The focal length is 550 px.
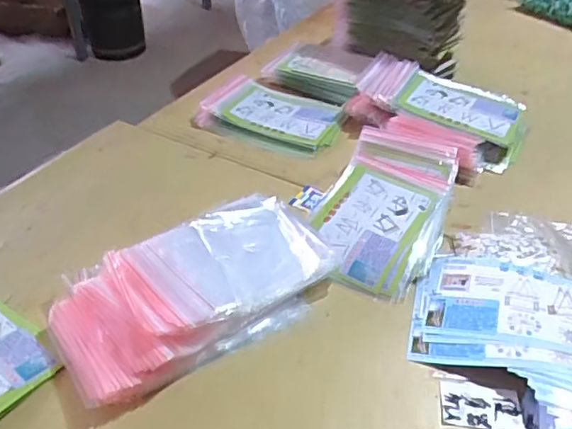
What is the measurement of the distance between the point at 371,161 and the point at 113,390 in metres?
0.513

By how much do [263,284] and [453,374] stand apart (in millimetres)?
247

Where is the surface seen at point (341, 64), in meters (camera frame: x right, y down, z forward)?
(0.118, -0.315, 1.154)

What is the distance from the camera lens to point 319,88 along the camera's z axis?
3.644 feet

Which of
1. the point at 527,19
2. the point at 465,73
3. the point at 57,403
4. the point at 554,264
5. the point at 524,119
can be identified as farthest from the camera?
the point at 527,19

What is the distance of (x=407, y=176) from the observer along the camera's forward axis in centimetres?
84.8

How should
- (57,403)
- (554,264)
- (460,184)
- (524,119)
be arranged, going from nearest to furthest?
(57,403)
(554,264)
(460,184)
(524,119)

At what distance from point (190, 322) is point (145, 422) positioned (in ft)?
0.376

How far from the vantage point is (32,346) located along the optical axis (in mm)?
652

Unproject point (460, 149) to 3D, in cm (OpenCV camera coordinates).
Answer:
(28.5, -10.7, 89.5)

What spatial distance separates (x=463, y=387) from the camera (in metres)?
0.614

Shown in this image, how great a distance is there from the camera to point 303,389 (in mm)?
616

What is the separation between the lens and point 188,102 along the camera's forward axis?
107.2 cm

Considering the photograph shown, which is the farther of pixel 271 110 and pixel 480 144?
pixel 271 110

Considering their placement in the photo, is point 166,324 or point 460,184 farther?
point 460,184

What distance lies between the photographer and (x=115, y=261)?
68.6 cm

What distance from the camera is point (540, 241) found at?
2.534 feet

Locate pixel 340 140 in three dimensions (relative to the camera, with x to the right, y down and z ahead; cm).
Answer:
(10.1, -13.7, 101.7)

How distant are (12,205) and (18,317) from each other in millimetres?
272

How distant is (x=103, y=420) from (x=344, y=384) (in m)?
0.268

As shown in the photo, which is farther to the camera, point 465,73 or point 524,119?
point 465,73

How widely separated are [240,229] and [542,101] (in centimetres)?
68.6

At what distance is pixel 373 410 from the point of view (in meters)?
0.600
